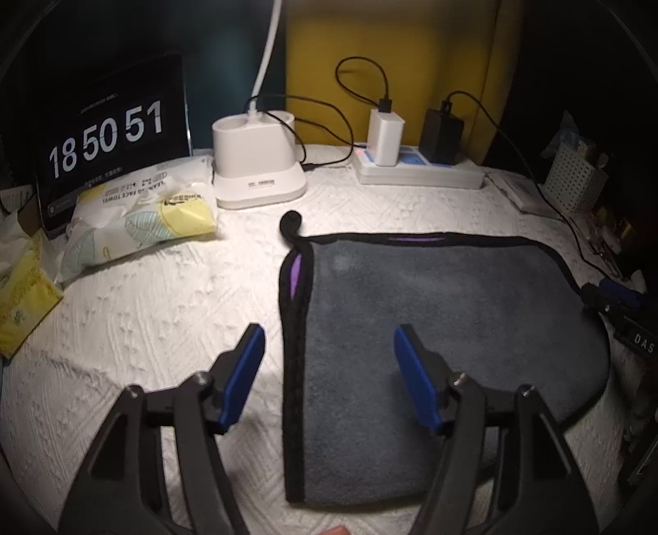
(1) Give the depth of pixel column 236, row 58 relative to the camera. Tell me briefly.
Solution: About 21.0 centimetres from the camera.
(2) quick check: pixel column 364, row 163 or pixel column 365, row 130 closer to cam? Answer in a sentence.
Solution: It's pixel column 364, row 163.
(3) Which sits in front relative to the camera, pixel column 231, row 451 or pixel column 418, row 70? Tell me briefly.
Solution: Pixel column 231, row 451, by the look of it.
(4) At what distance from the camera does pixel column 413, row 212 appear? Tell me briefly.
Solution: About 24.8 centimetres.
